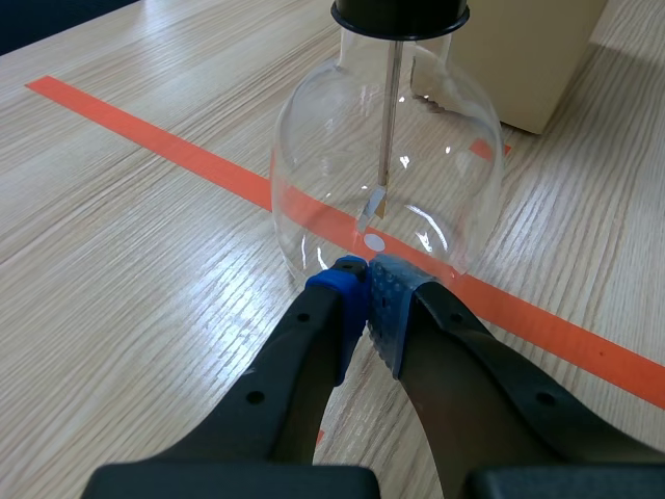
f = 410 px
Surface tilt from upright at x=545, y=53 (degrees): 1
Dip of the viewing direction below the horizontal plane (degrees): 51
